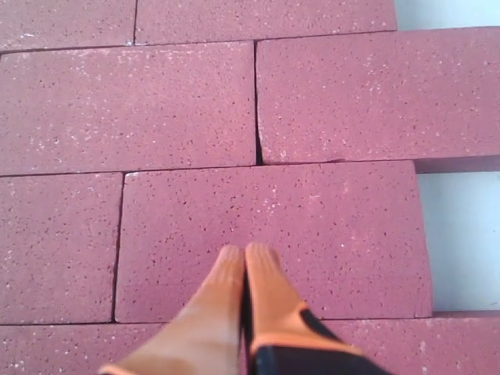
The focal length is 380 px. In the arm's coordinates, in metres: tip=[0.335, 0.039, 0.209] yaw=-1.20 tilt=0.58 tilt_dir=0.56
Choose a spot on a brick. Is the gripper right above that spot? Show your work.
Brick: at (342, 223)
Where the gripper would land: (271, 262)
Gap right in the picture: about 0.055 m
Gap up in the picture: about 0.031 m
Picture right, in the arm's axes = (cos(yaw), sin(yaw)) = (cos(-1.20), sin(-1.20)) = (0.362, -0.932)
Picture up, in the arm's axes = (-sin(yaw), cos(yaw)) = (0.932, 0.362)
Move = gap right * picture right + gap up * picture up = 0.055 * (0.362, -0.932) + 0.031 * (0.932, 0.362) = (0.049, -0.040) m
New position = tip + move = (0.335, 0.039) + (0.049, -0.040) = (0.384, -0.001) m
Length of the move = sqrt(0.049^2 + (-0.040)^2) = 0.063 m
Lined up (within 0.02 m)? 0.063 >= 0.02, so no
